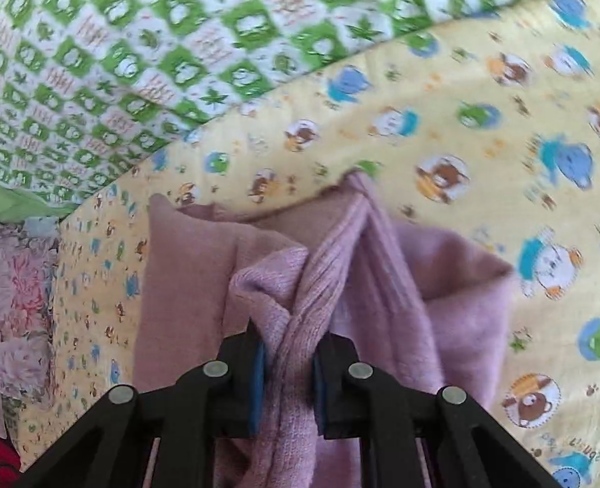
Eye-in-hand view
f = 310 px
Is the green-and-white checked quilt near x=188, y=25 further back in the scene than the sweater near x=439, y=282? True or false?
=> true
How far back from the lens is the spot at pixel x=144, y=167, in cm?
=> 34 cm
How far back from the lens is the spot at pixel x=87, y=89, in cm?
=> 24 cm
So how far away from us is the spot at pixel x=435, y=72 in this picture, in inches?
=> 7 in
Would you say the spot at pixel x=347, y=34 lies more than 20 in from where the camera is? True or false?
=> false
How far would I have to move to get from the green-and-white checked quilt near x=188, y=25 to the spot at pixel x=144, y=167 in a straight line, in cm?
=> 20 cm
